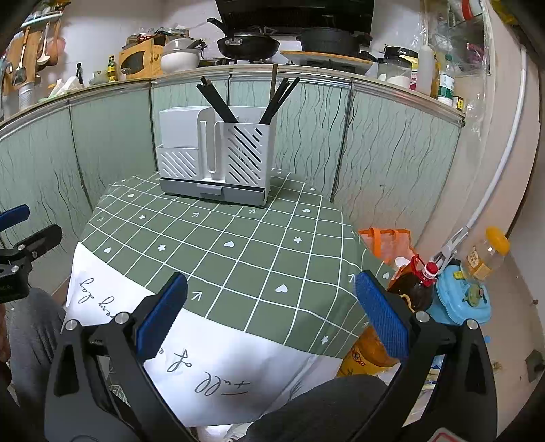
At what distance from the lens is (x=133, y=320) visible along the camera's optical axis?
0.06m

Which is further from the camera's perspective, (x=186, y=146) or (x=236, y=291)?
(x=186, y=146)

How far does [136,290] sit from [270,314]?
0.18 metres

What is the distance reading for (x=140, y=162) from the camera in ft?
2.91

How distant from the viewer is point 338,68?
77.8 cm

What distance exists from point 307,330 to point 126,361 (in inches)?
8.74

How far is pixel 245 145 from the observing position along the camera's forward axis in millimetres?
354

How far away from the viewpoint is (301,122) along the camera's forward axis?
681 millimetres

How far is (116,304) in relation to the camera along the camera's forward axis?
202 mm

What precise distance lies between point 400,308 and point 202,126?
15.24 inches

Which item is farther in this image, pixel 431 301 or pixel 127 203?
pixel 431 301

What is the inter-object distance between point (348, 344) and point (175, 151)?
481 millimetres

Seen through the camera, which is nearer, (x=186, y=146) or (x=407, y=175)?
(x=186, y=146)

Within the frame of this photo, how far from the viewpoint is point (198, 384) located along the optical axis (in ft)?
0.49

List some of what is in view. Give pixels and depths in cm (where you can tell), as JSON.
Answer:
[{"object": "white slotted utensil holder", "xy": [213, 159], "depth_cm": 38.1}, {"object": "orange bag", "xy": [386, 242], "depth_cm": 65.5}, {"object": "blue container", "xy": [459, 300]}, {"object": "green checked cloth", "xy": [218, 245], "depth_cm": 31.5}]

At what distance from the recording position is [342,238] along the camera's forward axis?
341mm

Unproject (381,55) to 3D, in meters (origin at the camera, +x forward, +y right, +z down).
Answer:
(0.812, 0.645, -0.938)

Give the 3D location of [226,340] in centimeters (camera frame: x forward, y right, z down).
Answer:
(19.5, -4.7, 13.3)
